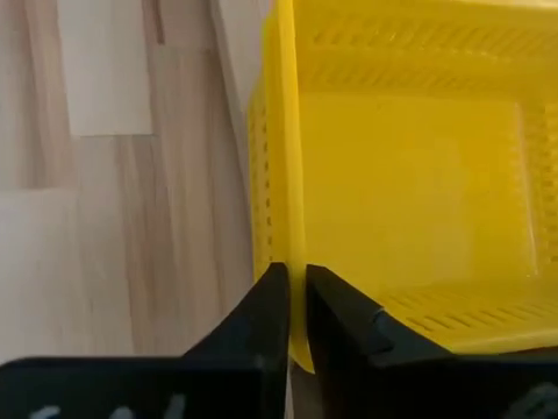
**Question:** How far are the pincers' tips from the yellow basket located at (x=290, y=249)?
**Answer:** About 0.011 m

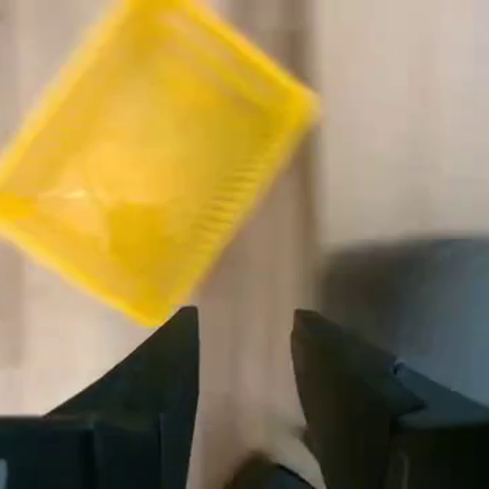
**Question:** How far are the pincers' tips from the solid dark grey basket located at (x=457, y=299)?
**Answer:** About 0.261 m

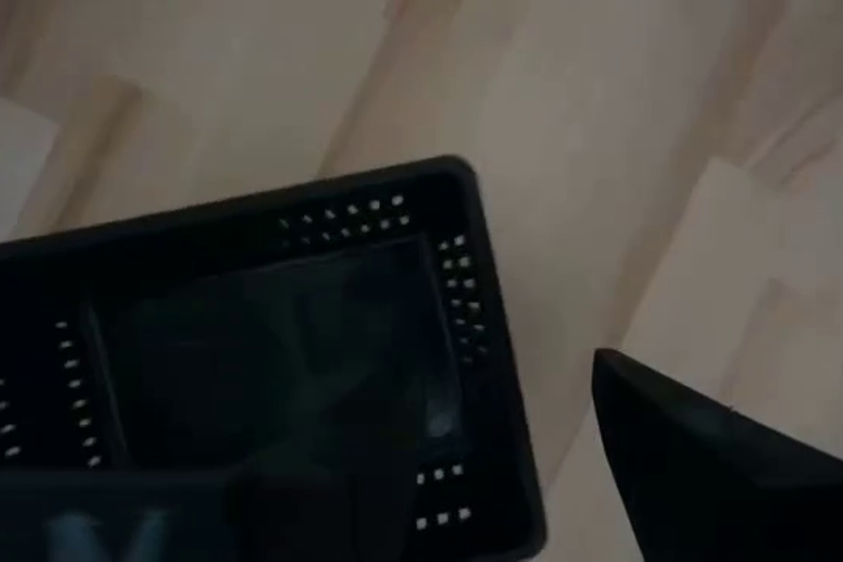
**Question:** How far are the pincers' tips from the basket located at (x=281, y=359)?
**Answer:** About 0.115 m

